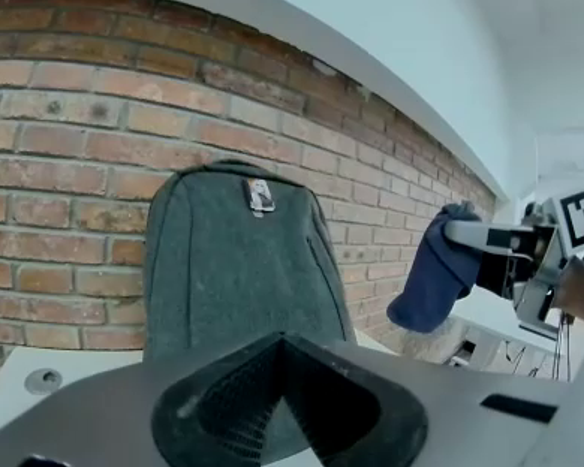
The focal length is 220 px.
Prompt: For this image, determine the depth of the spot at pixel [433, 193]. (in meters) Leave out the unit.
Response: 0.863

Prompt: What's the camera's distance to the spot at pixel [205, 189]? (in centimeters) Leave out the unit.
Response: 31.6

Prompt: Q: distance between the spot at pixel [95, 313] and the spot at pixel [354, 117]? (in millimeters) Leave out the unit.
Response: 742

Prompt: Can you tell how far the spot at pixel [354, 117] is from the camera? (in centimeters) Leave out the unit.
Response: 56.5

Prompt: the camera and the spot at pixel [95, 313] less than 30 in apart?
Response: yes

